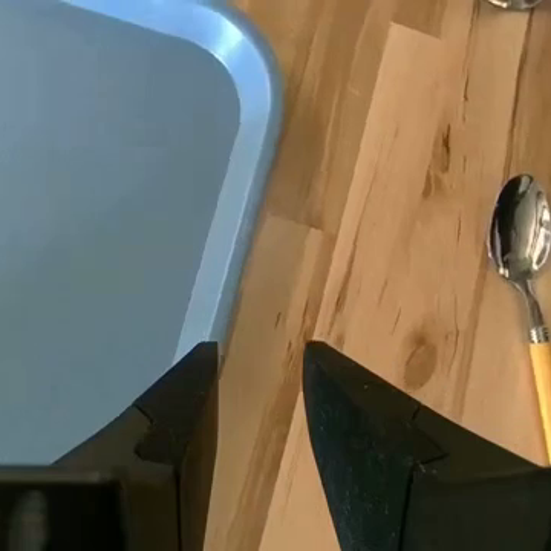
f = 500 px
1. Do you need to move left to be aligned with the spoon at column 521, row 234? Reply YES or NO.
NO.
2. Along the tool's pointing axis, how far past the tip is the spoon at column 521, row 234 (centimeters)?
The remaining forward travel before the fingers are even with the spoon at column 521, row 234 is 18.3 centimeters.
